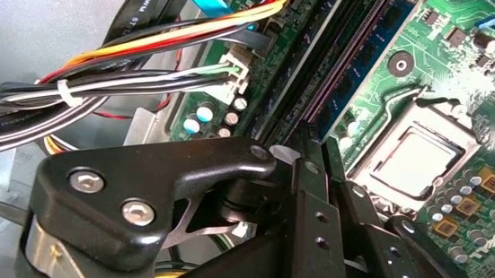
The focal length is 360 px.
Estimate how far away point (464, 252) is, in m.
0.222
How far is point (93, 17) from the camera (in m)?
0.170
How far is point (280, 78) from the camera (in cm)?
15.7
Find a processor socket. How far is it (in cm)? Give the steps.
Location: (410, 160)
Endpoints: (380, 196), (450, 117)
Span in pixels = √((450 − 380)² + (196 − 117)²) = 106 px
Real span ≈ 5.4 cm
Depth = focal length × real span ÷ span in pixels = 360 × 5.4 ÷ 106 = 18.3 cm
